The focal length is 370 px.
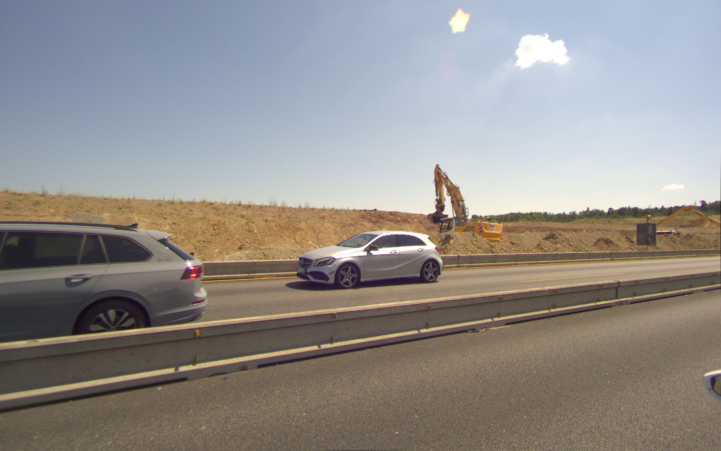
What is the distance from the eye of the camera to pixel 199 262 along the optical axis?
4708 millimetres

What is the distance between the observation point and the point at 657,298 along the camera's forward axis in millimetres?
8379

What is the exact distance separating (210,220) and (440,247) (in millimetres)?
30686

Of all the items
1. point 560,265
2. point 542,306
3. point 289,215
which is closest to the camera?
point 542,306

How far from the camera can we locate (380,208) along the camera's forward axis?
164ft

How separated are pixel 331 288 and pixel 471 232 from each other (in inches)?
690

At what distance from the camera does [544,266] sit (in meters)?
14.9

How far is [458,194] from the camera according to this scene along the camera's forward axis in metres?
32.8

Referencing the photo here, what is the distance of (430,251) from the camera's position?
10.7 metres

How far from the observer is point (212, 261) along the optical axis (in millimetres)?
4767

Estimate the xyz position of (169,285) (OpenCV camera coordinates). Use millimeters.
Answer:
(-2307, 660, 4411)

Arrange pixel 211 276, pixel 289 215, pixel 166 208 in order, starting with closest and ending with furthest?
1. pixel 211 276
2. pixel 166 208
3. pixel 289 215

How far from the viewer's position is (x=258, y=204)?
1650 inches

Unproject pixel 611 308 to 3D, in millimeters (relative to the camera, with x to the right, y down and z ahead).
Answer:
(4859, 1508, 7224)

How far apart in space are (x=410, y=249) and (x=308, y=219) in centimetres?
3299

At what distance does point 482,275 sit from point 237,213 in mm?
32097

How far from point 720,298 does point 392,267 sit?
7.63m

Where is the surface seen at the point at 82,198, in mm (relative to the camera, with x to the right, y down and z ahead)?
(-25508, -2584, 33532)

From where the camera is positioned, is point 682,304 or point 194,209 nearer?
point 682,304

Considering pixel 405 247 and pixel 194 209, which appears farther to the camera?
pixel 194 209

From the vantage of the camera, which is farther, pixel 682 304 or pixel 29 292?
pixel 682 304

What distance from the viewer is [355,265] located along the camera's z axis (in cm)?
947

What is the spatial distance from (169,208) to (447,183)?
26.8 meters
